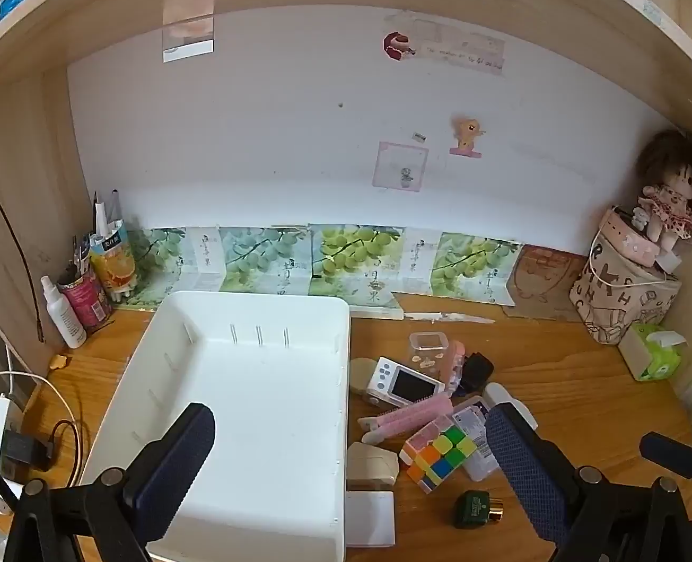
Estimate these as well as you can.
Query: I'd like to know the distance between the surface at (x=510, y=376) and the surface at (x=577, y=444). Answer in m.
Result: 0.147m
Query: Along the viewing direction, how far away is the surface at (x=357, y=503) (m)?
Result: 0.248m
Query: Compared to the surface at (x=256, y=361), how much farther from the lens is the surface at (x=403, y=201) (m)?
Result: 0.072m
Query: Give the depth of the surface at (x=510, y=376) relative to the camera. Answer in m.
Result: 0.410m
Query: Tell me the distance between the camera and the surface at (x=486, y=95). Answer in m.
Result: 0.375m
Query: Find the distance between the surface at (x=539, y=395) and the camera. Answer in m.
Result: 0.382m
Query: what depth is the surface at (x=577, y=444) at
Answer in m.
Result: 0.313m
